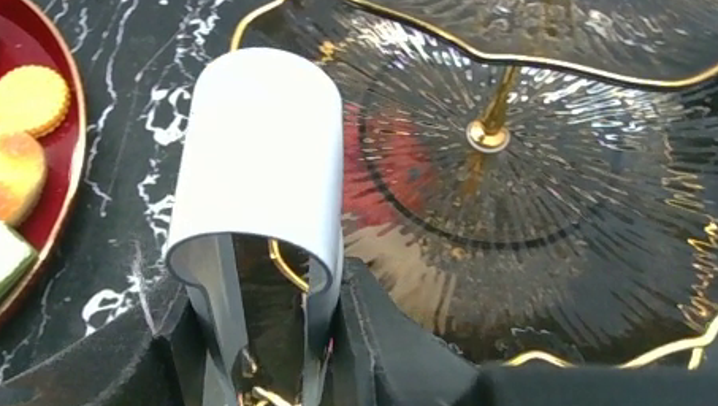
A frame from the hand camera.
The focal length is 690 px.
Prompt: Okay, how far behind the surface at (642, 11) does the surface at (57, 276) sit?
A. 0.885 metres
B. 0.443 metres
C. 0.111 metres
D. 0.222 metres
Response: D. 0.222 metres

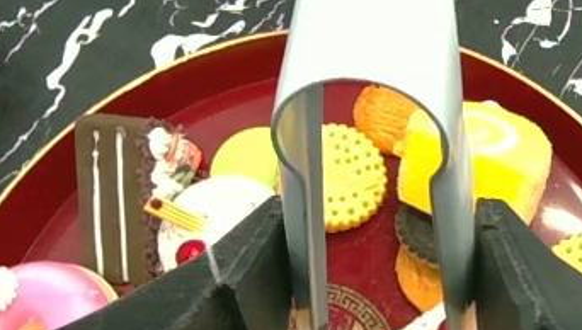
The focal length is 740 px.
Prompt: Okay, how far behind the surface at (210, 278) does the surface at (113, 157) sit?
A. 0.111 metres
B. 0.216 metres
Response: B. 0.216 metres

